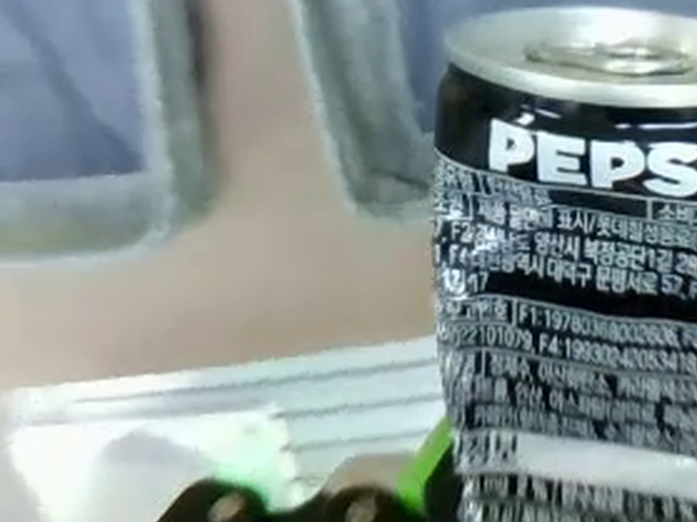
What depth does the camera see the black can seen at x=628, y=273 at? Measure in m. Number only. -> 0.10
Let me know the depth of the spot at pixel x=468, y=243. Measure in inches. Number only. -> 4
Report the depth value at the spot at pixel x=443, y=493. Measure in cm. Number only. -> 12
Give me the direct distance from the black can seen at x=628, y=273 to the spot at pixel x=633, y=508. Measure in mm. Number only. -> 33
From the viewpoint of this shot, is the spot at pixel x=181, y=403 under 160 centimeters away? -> Yep.
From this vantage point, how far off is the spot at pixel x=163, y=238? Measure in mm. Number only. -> 445
